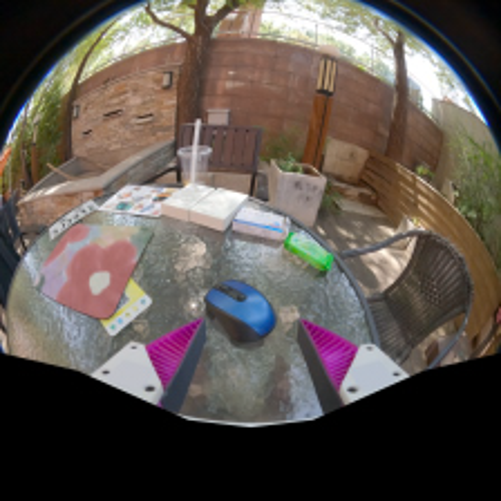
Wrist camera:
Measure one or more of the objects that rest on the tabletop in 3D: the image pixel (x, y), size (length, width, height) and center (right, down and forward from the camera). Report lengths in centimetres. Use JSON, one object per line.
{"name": "blue computer mouse", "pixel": [235, 307], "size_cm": [8.4, 5.4, 3.3], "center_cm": [-1.3, 7.3, 22.2]}

